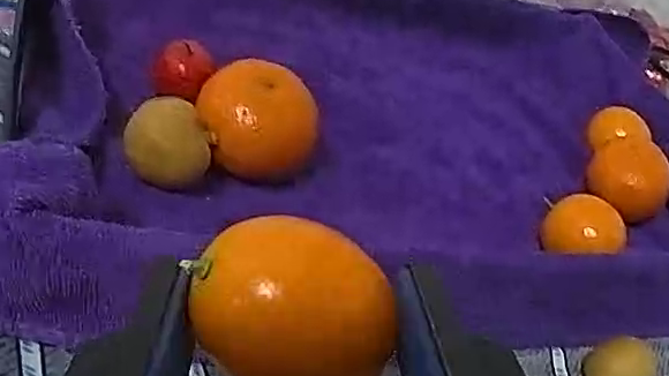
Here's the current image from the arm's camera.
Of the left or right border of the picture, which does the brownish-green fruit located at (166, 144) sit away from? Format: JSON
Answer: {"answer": "right"}
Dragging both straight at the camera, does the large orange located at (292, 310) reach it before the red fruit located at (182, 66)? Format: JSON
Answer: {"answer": "yes"}
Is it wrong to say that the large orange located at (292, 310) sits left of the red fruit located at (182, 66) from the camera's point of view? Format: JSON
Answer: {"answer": "yes"}
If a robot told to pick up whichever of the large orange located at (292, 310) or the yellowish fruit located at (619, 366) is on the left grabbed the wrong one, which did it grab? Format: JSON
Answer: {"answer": "the yellowish fruit"}
